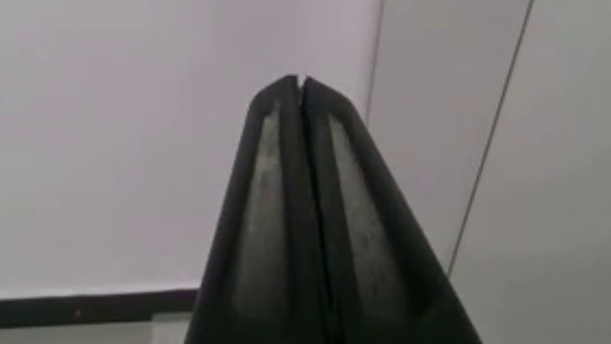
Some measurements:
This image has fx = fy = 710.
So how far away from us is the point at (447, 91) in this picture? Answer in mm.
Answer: about 529 mm
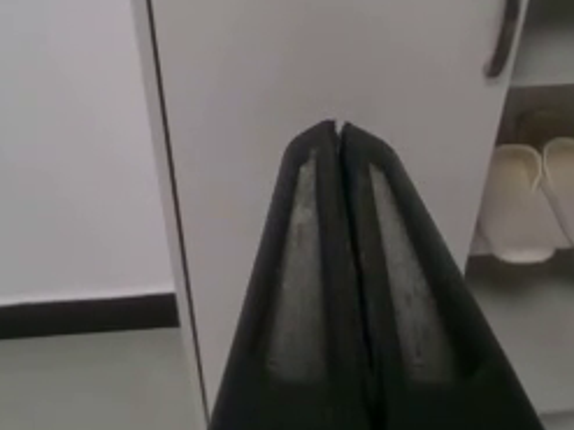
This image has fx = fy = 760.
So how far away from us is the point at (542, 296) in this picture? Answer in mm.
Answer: about 961 mm
